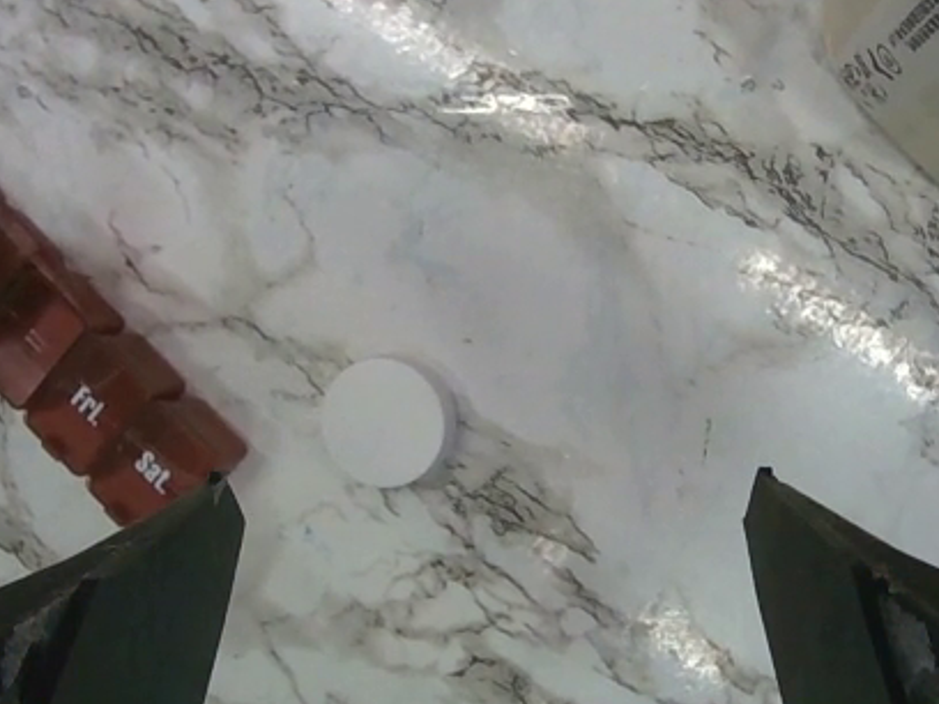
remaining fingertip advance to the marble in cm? Approx. 15.0cm.
